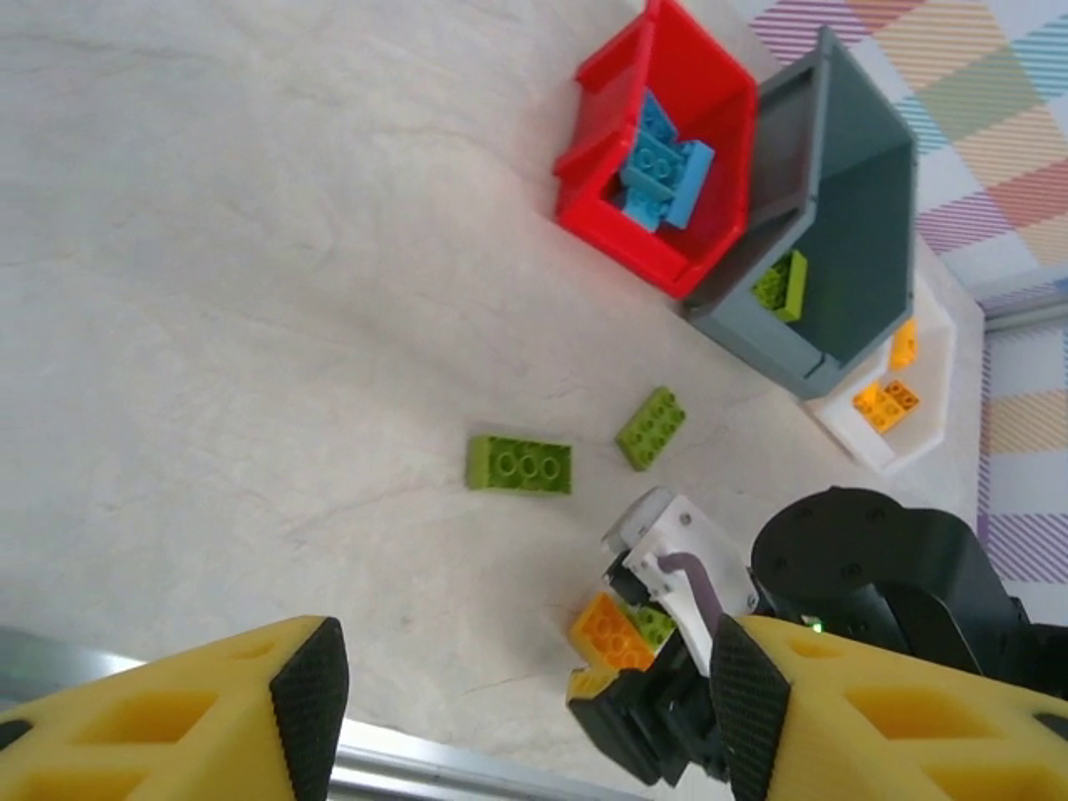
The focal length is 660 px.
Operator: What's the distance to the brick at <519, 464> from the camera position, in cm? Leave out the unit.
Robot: 38.8
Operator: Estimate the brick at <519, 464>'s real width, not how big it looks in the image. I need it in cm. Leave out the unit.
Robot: 3.2
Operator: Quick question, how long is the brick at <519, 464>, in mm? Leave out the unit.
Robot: 67
